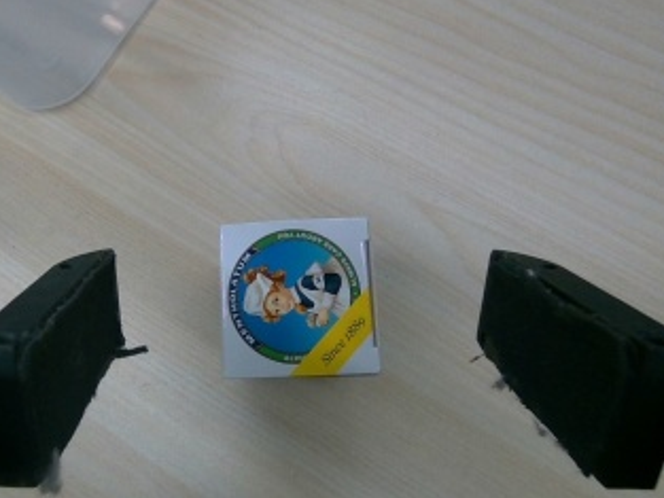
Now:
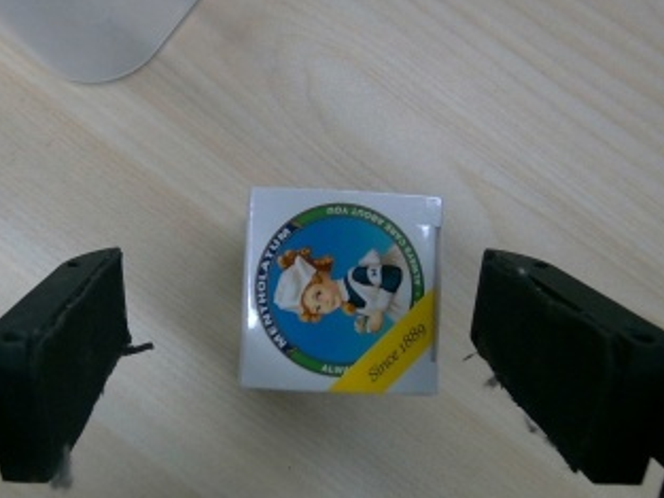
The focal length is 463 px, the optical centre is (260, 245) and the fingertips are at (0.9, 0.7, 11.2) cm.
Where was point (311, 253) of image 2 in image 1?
[268, 269]
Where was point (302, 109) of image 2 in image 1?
[277, 167]
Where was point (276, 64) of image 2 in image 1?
[253, 135]
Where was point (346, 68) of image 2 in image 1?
[310, 131]
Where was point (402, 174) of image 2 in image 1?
[365, 209]
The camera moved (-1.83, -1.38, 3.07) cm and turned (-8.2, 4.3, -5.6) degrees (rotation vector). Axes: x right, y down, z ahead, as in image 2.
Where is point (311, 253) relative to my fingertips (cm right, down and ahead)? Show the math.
In image 1: (268, 269)
Lens distortion: small
Corrected for the turn = (268, 269) rotated by (8.2, -4.3, 5.6) degrees = (234, 202)
Shift in x = 234 - 311 = -77 px
Pixels from centre = 234 - 260 = -26 px
Depth = (focal length * move right - pixels from centre * move ahead) / shift = (463 * (-1.83) - (-26) * 3.07) / (-77) = (-847.29 - (-79.82)) / (-77) = -767.47 / (-77) = 10.0 cm
Right of the camera = (x - centre x) * depth / focal length = (311 - 260) * 10.0 / 463 = 1.1 cm
Down from the camera = (y - centre y) * depth / focal length = (253 - 245) * 10.0 / 463 = 0.2 cm
Offset = (right, down, depth) - fingertips = (1.1, 0.2, 10.0) - (0.9, 0.7, 11.2) = (0.2, -0.5, -1.2) cm
Would the fingertips close on that exact spot? yes
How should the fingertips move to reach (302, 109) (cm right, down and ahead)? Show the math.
In image 1: (277, 167)
Lens distortion: small
Corrected for the turn = (277, 167) rotated by (8.2, -4.3, 5.6) degrees = (253, 97)
Shift in x = 253 - 302 = -49 px
Pixels from centre = 253 - 260 = -7 px
Depth = (focal length * move right - pixels from centre * move ahead) / shift = (463 * (-1.83) - (-7) * 3.07) / (-49) = (-847.29 - (-21.49)) / (-49) = -825.8 / (-49) = 16.9 cm
Right of the camera = (x - centre x) * depth / focal length = (302 - 260) * 16.9 / 463 = 1.5 cm
Down from the camera = (y - centre y) * depth / focal length = (109 - 245) * 16.9 / 463 = -5.0 cm
Offset = (right, down, depth) - fingertips = (1.5, -5.0, 16.9) - (0.9, 0.7, 11.2) = (0.6, -5.7, 5.7) cm
Would the fingertips close on that exact spot? no
